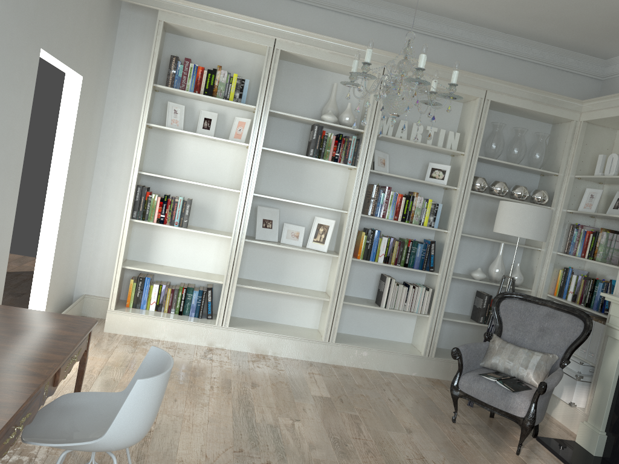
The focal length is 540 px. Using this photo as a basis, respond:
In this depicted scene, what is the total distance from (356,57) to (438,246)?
277 cm

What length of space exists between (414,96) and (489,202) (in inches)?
125

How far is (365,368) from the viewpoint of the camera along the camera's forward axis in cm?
494

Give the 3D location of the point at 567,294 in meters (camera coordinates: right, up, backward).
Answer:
(2.38, -0.58, -4.93)

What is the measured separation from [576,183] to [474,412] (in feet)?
7.73

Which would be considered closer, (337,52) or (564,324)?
(564,324)

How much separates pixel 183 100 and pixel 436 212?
252 cm

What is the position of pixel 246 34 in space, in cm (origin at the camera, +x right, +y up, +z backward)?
(-52, 165, -446)

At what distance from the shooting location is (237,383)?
3.98 meters

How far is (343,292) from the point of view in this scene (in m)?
4.83

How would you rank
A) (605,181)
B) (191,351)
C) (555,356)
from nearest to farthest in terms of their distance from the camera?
(555,356), (191,351), (605,181)

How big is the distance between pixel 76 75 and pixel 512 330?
384cm

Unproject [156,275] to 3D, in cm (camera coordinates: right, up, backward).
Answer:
(-141, -40, -493)

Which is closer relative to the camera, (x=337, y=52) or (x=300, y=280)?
(x=337, y=52)

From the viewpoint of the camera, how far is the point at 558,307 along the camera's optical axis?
417 centimetres

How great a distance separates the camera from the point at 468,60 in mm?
5175

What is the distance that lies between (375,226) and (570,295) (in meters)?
1.88

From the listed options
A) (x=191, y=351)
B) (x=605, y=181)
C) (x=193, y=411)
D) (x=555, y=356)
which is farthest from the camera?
(x=605, y=181)

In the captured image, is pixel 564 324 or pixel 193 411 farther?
pixel 564 324

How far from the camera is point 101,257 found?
484 cm

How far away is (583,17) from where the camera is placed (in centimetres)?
442

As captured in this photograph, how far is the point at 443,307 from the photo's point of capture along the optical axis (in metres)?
5.00

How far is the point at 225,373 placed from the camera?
4141mm
